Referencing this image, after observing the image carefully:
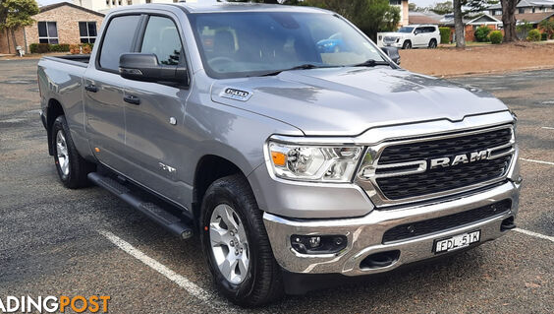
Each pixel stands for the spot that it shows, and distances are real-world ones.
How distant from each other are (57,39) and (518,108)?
53326mm

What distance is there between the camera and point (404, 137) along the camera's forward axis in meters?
3.41

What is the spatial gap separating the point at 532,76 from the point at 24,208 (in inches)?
844

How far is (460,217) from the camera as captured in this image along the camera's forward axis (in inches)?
146

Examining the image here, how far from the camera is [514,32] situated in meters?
40.8

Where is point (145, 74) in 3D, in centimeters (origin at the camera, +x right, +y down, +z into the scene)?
(-94, -59, 437)

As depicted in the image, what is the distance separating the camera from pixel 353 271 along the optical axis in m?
3.45

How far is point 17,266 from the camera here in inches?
187

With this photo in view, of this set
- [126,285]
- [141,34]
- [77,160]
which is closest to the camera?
[126,285]

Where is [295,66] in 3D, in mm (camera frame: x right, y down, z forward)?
(139, -693, 4667)

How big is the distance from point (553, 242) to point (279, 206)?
2.82 m

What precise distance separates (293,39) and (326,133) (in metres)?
1.73

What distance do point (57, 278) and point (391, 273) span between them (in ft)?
8.12

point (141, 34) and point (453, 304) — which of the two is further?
point (141, 34)

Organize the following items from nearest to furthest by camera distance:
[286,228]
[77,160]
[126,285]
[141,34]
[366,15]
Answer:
[286,228], [126,285], [141,34], [77,160], [366,15]

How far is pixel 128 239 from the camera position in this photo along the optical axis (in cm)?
531

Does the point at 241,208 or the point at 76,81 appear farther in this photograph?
the point at 76,81

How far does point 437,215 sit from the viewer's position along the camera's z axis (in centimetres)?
355

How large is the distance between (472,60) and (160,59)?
2906 centimetres

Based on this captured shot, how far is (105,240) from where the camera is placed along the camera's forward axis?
5305 mm

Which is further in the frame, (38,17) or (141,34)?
(38,17)

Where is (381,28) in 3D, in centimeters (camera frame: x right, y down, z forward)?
(943, -1160, 5492)

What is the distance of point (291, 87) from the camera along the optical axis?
13.3ft
